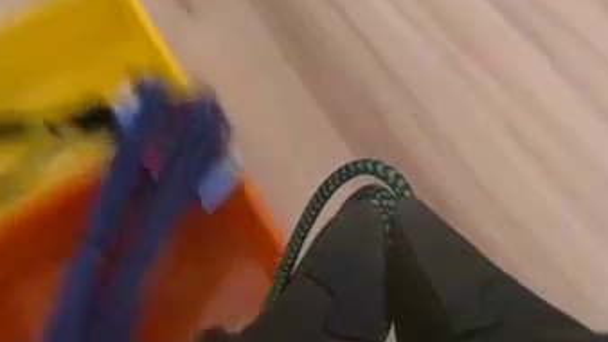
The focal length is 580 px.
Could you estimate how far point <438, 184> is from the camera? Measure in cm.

34.9 cm

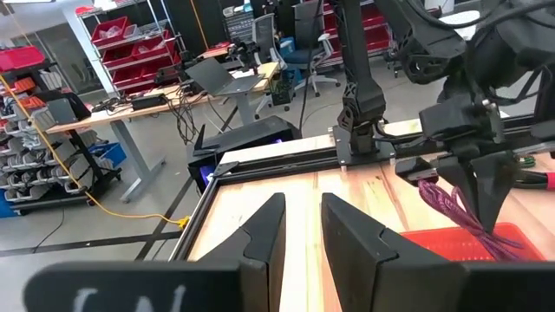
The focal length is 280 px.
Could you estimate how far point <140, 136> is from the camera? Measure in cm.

400.4 cm

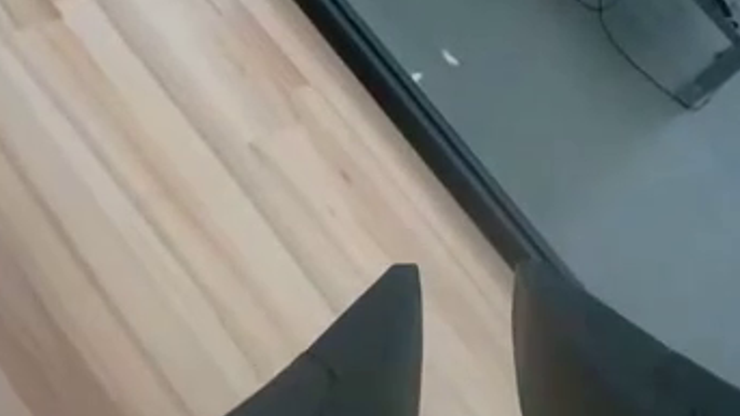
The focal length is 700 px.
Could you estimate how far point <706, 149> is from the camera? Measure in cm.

243.7 cm

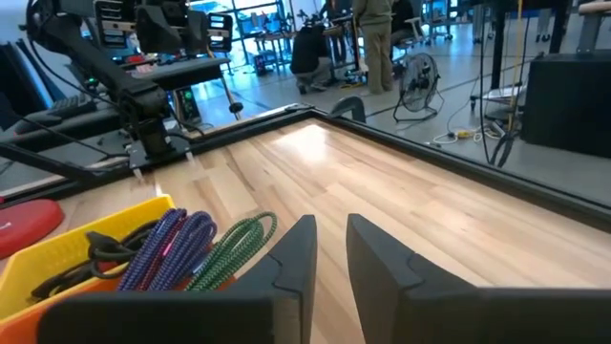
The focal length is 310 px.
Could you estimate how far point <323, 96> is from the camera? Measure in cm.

440.9 cm

